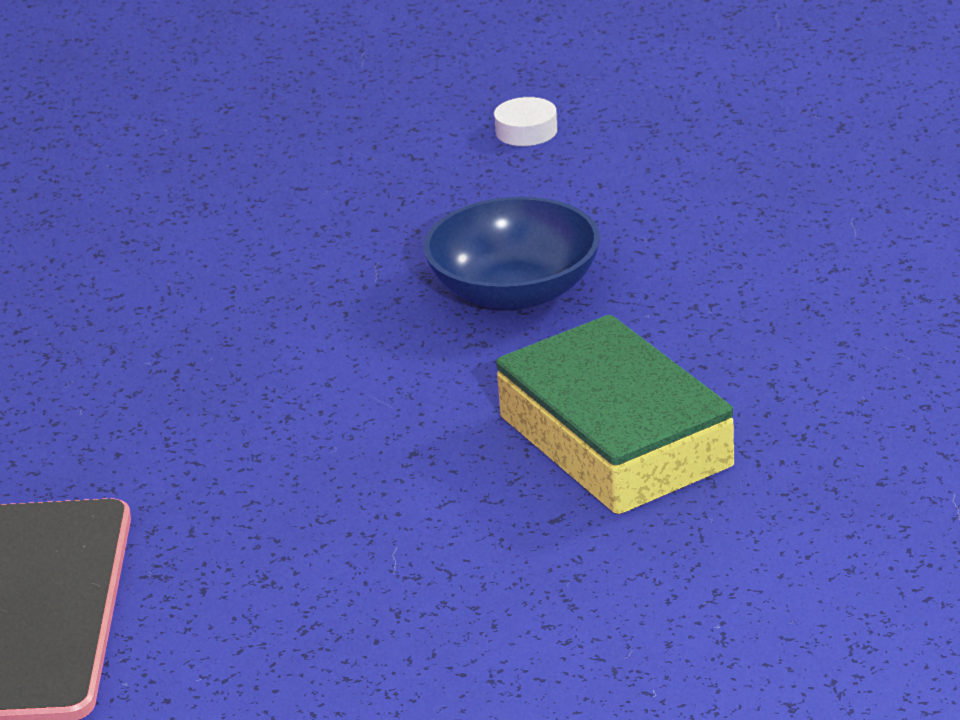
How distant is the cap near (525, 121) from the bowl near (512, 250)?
~0.13 meters.

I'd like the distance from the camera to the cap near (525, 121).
~1.51 meters.

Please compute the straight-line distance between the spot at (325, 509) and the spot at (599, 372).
~0.14 meters.

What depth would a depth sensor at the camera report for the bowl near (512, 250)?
~1.40 meters.

